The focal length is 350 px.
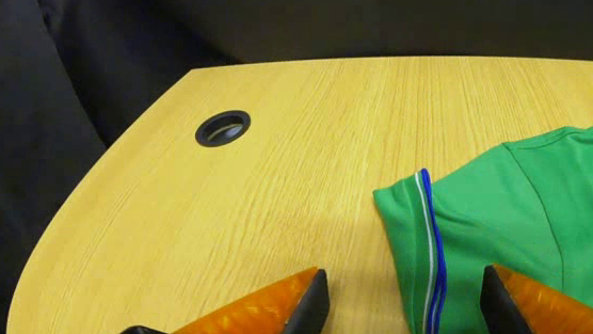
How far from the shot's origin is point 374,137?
23.3 centimetres

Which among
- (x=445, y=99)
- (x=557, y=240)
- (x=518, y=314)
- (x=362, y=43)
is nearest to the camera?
(x=518, y=314)

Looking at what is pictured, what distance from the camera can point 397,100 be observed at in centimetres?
26.3

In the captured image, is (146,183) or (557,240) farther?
(146,183)

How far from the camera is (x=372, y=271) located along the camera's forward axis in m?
0.16

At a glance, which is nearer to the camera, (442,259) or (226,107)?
(442,259)

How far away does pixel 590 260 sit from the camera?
0.12m

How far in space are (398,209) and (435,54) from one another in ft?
0.77

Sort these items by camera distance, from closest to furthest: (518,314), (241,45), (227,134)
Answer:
(518,314) → (227,134) → (241,45)

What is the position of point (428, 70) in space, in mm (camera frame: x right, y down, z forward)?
(121, -104, 293)

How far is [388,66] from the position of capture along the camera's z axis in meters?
0.32

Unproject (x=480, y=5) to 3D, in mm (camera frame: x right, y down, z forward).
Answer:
(167, -179, 259)

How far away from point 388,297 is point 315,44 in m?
0.31

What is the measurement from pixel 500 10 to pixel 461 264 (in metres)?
0.28

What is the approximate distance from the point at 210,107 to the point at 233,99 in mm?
24

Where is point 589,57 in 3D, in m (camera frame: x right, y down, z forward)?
(0.305, -0.135, 0.247)

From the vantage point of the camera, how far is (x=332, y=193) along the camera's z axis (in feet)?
0.68

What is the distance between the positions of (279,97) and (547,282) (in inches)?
10.53

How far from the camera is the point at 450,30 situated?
11.54 inches

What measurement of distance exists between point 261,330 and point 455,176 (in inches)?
5.73

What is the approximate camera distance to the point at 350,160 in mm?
224

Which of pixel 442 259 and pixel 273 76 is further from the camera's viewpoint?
pixel 273 76

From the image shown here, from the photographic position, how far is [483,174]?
7.04 inches
